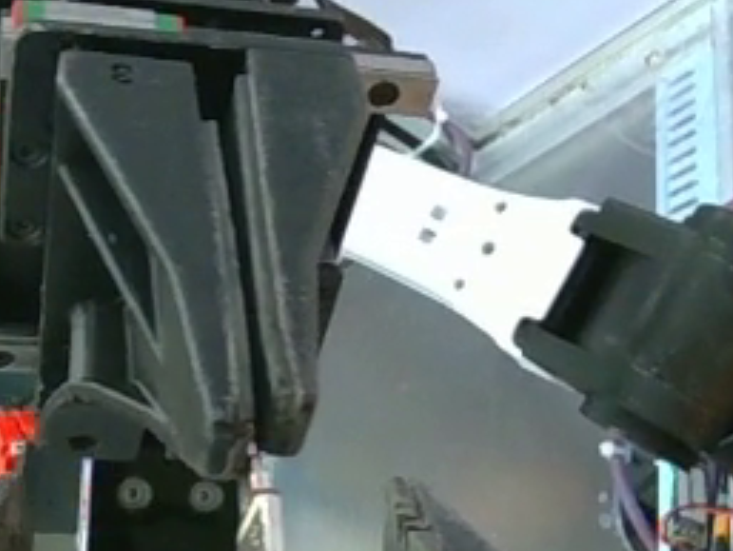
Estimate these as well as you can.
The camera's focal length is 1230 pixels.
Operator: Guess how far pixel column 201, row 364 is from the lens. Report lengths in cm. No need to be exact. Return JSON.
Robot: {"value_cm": 16}
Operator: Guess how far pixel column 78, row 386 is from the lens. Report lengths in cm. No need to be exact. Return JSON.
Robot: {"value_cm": 22}
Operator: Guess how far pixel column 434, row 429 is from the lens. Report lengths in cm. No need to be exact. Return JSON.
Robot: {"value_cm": 74}
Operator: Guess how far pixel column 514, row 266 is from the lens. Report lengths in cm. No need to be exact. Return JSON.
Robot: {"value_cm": 47}
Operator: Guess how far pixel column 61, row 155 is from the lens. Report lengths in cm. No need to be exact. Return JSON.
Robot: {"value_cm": 20}
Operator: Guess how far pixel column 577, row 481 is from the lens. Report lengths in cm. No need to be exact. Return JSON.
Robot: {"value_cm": 63}
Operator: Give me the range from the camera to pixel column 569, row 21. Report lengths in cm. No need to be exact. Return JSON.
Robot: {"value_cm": 78}
